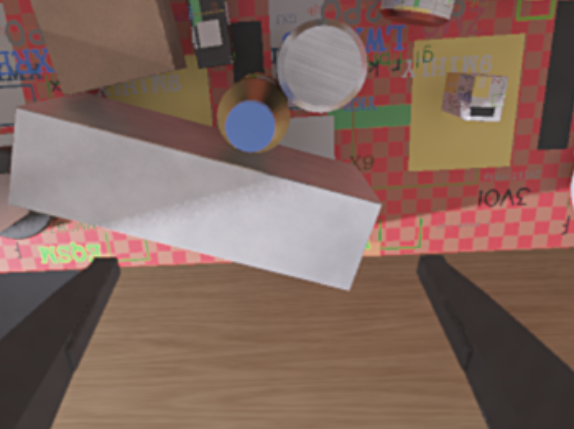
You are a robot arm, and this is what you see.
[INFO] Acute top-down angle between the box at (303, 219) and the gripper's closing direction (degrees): 15
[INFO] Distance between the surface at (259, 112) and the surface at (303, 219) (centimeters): 9
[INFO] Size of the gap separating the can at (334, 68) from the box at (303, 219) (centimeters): 5
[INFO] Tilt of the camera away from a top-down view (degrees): 21
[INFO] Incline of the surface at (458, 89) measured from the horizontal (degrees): 90
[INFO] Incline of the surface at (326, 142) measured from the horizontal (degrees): 0
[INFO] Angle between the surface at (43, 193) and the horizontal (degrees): 0
